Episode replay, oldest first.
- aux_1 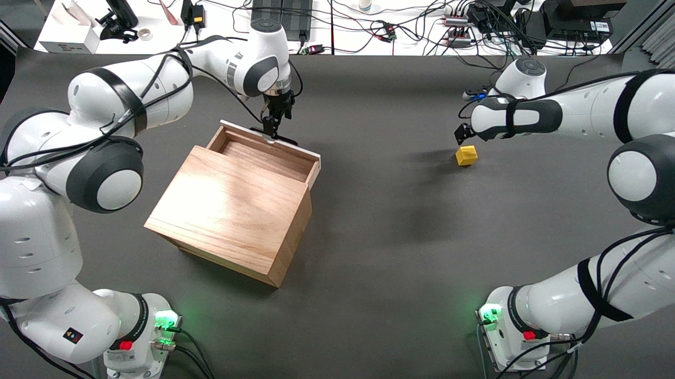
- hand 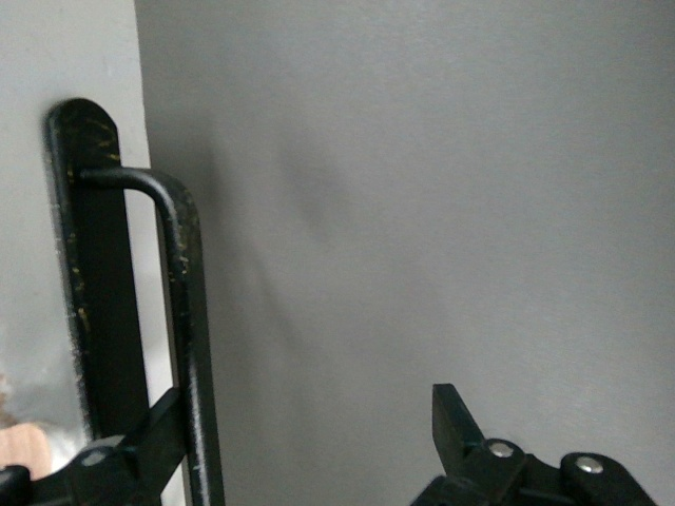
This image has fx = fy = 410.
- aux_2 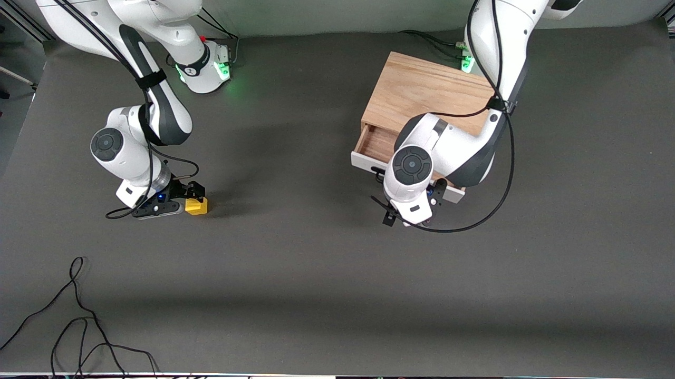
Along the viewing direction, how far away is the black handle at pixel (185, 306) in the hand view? 4.8 inches
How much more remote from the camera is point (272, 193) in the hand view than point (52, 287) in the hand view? 5.7 inches
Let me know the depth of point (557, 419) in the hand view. 11.1 inches
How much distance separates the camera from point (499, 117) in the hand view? 10.0 inches
